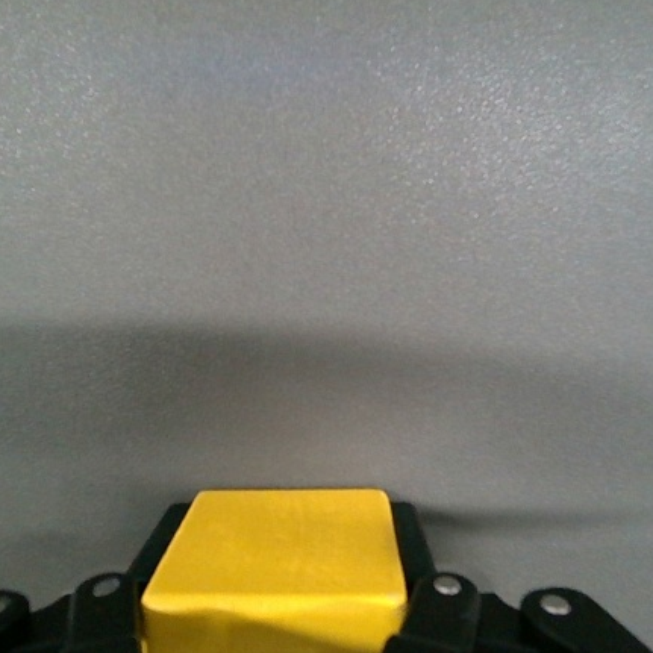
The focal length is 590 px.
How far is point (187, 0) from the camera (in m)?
0.135
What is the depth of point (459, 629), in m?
0.098
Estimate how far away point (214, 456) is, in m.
0.147
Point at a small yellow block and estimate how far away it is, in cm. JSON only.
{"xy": [274, 594], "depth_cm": 10.7}
